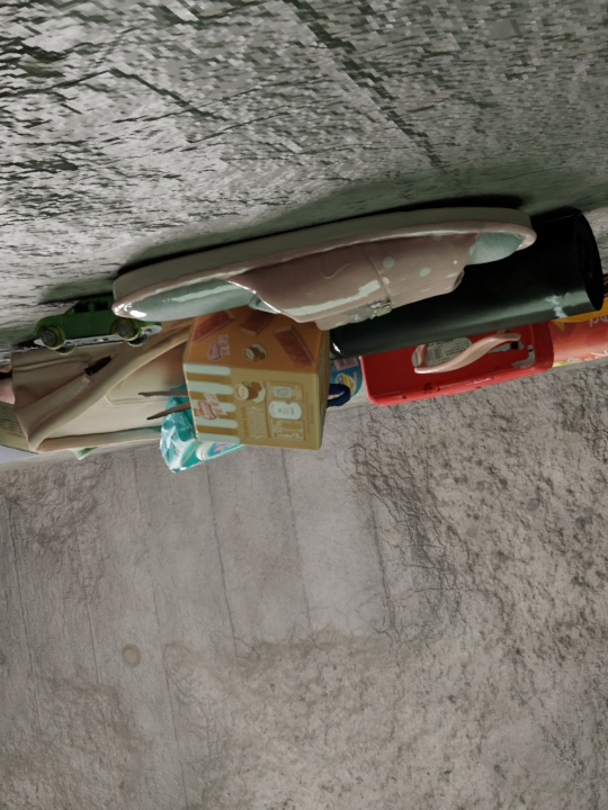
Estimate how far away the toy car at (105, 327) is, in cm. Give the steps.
Edges: (33, 337), (161, 325)
True size ≈ 9.1 cm
Apparent size = √((161 − 33)² + (337 − 325)²) = 129 px
Focal length ≈ 1030 px
Depth = focal length × true size ÷ apparent size = 1030 × 9.1 ÷ 129 = 72.7 cm
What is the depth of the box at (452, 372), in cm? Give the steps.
Edges: (364, 383), (553, 347)
True size ≈ 19.8 cm
Apparent size = √((553 − 364)² + (383 − 347)²) = 192 px
Depth = focal length × true size ÷ apparent size = 1030 × 19.8 ÷ 192 = 106.2 cm
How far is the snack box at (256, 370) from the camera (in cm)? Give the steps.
Edges: (184, 378), (329, 378)
True size ≈ 10.6 cm
Apparent size = 329 − 184 = 145 px
Depth = focal length × true size ÷ apparent size = 1030 × 10.6 ÷ 145 = 75.3 cm
